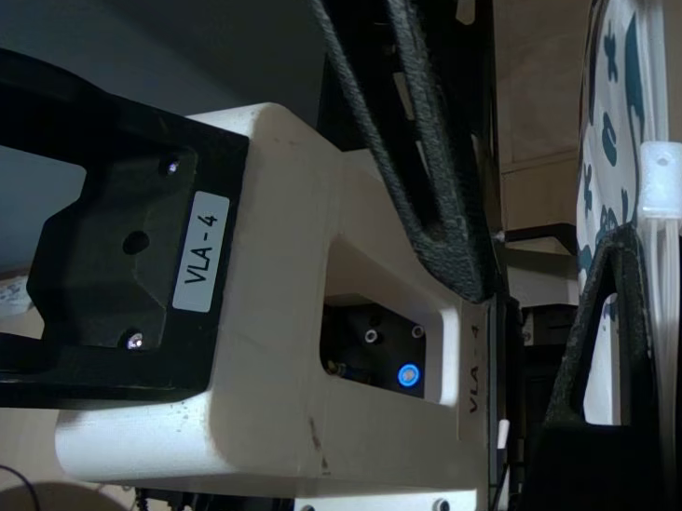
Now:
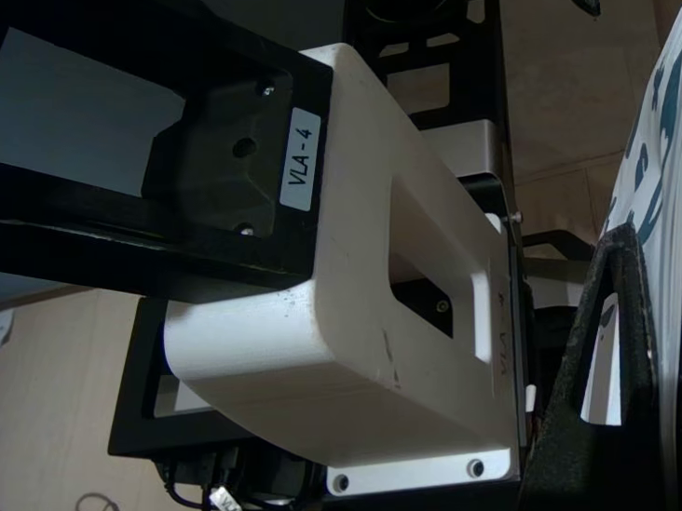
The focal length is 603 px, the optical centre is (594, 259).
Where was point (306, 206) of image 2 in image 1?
[205, 306]
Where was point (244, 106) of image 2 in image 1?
[143, 188]
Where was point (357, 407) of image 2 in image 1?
[289, 484]
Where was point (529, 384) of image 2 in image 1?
[503, 418]
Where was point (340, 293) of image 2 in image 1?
[248, 395]
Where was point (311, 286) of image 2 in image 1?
[207, 398]
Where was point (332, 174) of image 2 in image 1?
[241, 263]
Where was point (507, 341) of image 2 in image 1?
[480, 374]
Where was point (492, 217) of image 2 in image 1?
hidden
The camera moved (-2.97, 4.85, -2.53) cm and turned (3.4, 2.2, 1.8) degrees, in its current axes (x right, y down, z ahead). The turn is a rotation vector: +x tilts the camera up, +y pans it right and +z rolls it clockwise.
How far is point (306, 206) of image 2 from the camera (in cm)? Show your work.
Match in image 1: (205, 306)
Lens distortion: small
Without the rotation = (205, 306) rotated by (-3.4, -2.2, -1.8) degrees = (171, 357)
Disparity in y = 357 - 206 = 151 px
Pixels from centre = 357 - 259 = 98 px
Depth = (focal length * move down - pixels from centre * move ahead) / disparity = (603 * 4.85 - 98 * (-2.53)) / 151 = (2924.55 - (-247.94)) / 151 = 3172.49 / 151 = 21.0 cm
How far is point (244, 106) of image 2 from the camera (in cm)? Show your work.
Match in image 1: (143, 188)
Lens distortion: small
Without the rotation = (143, 188) rotated by (-3.4, -2.2, -1.8) degrees = (107, 237)
Disparity in x = 107 - 244 = -137 px
Pixels from centre = 107 - 594 = -487 px
Depth = (focal length * move right - pixels from centre * move ahead) / disparity = (603 * (-2.97) - (-487) * (-2.53)) / (-137) = (-1790.91 - 1232.11) / (-137) = -3023.02 / (-137) = 22.1 cm
